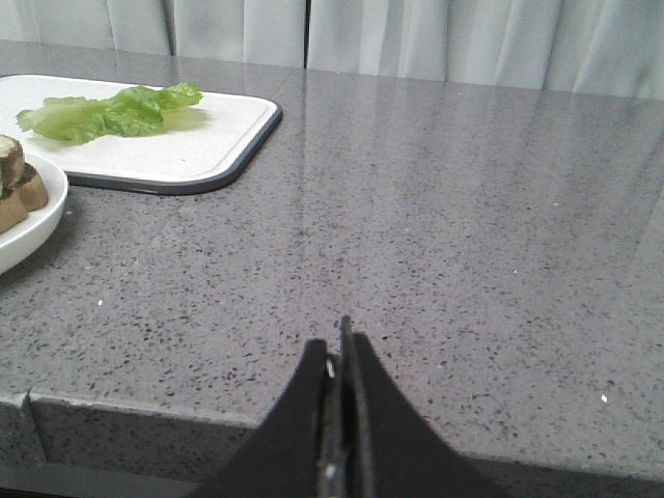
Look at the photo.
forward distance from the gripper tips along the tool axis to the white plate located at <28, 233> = 0.14 metres
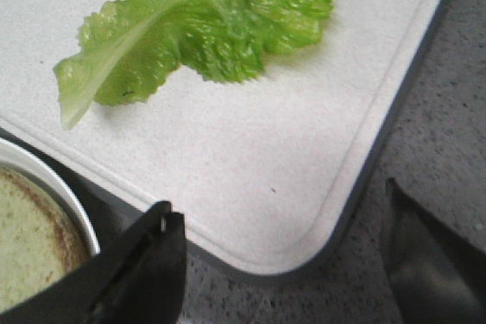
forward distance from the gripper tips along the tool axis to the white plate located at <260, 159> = 0.11 metres
